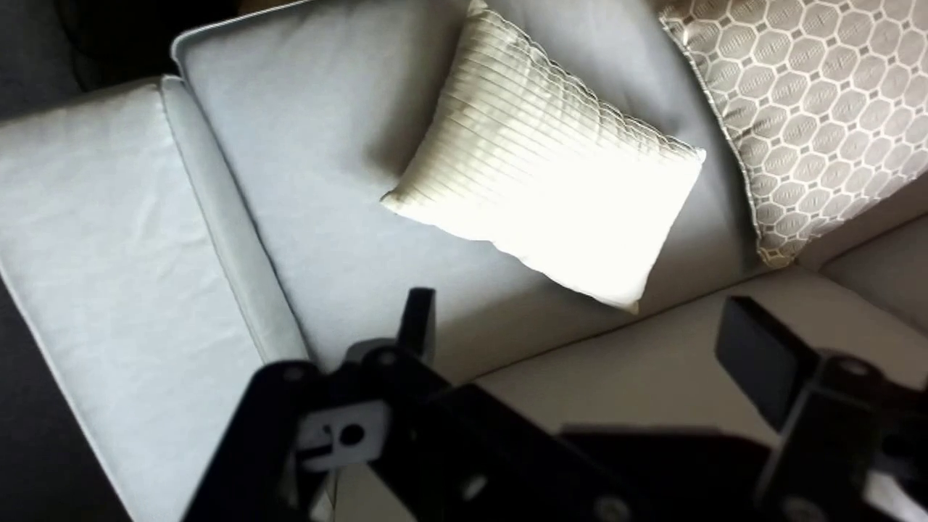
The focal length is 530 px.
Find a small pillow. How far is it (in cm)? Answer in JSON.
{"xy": [542, 175], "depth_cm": 68.0}
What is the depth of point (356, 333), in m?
0.808
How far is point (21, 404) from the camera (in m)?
1.263
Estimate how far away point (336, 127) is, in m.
0.739
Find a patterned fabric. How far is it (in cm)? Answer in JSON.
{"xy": [810, 66], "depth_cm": 72.2}
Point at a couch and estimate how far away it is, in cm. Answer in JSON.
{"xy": [211, 258], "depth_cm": 67.0}
